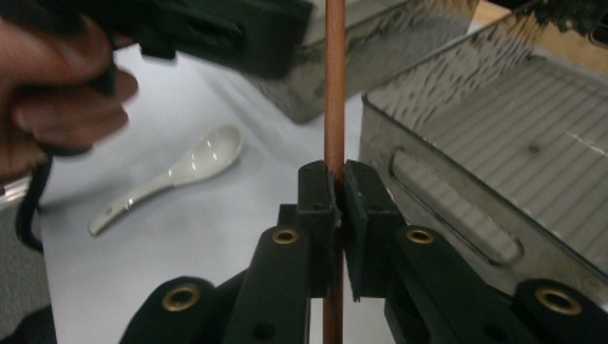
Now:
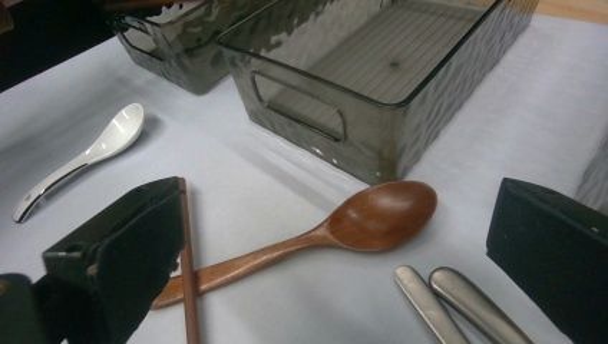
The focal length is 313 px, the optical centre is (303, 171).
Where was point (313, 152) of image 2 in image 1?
hidden
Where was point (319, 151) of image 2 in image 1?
hidden
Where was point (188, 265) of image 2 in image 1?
out of view
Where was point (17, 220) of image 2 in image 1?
[95, 233]
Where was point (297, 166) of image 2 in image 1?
hidden
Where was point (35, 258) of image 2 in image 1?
[108, 288]
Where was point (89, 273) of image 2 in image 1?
on the gripper
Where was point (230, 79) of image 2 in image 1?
hidden
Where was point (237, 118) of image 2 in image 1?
hidden
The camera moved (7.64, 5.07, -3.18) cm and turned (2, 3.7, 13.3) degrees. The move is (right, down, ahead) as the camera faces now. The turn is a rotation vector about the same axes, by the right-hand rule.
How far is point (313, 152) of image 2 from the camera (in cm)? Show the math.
Same point in image 1: hidden, so can't triangulate
Depth by eye ≈ 23.9 cm
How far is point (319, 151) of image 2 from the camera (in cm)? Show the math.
Same point in image 1: hidden, so can't triangulate
Depth by eye ≈ 23.2 cm
